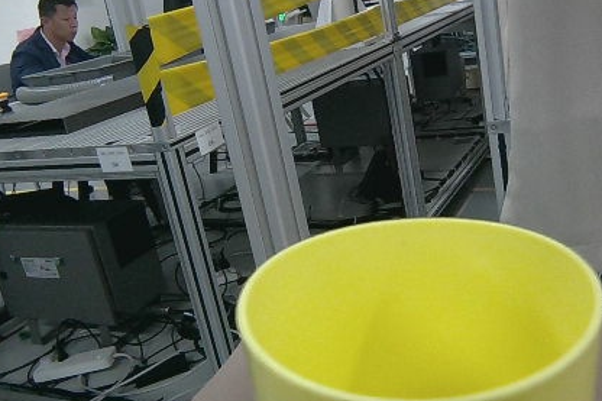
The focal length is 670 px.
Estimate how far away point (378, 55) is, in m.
2.151
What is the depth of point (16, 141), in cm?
157.3
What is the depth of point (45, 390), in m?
1.880
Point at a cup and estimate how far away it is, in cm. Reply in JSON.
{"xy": [424, 349], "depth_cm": 16.4}
